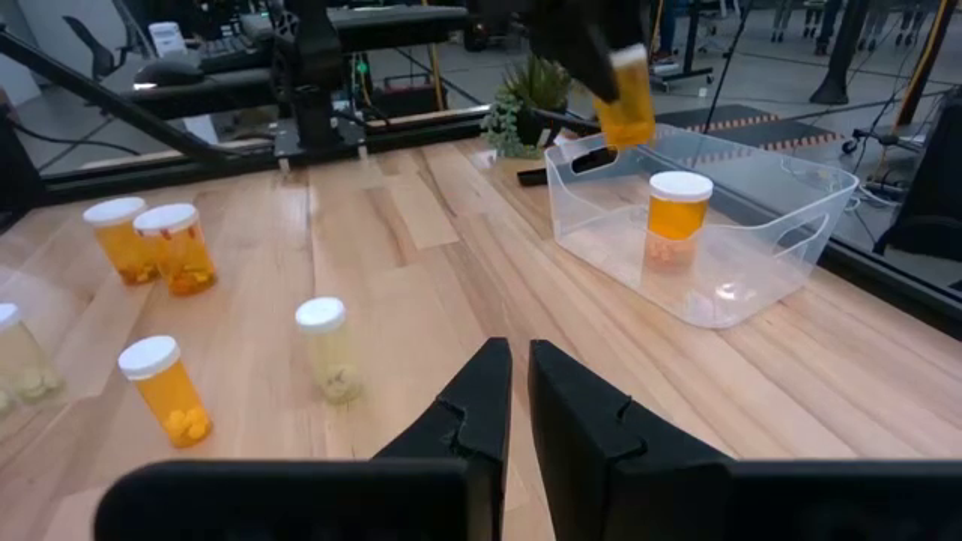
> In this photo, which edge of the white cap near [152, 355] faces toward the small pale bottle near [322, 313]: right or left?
Right.
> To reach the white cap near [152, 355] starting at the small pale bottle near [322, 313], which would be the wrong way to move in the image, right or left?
Right.
